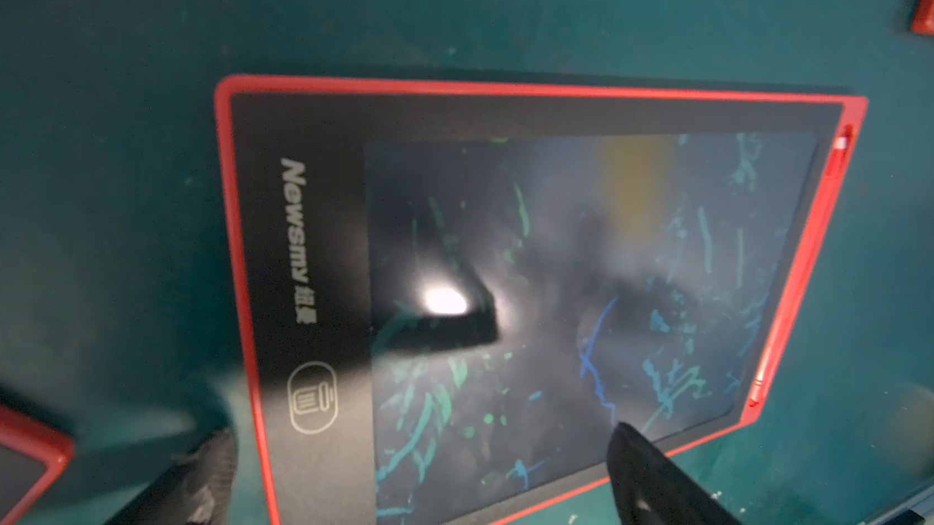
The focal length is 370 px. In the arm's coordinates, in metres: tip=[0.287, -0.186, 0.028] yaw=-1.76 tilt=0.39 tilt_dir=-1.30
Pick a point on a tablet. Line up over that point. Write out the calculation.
Tablet: at (523, 266)
Going straight down, the gripper lands at: (405, 387)
Error right in the image ≈ 0.037 m
Error up in the image ≈ 0.030 m
Image right, in the arm's axes = (cos(yaw), sin(yaw)) = (cos(-1.76), sin(-1.76)) = (-0.188, -0.982)
Image up, in the arm's axes = (-sin(yaw), cos(yaw)) = (0.982, -0.188)
Move = error right × image right + error up × image up = 0.037 × (-0.188, -0.982) + 0.030 × (0.982, -0.188) = (0.023, -0.042) m
Target = tip + move = (0.287, -0.186) + (0.023, -0.042) = (0.310, -0.228) m
Distance to move = √(0.023² + (-0.042)²) = 0.048 m
Lined up before moving (within 0.02 m)? 0.048 ≥ 0.02, so no
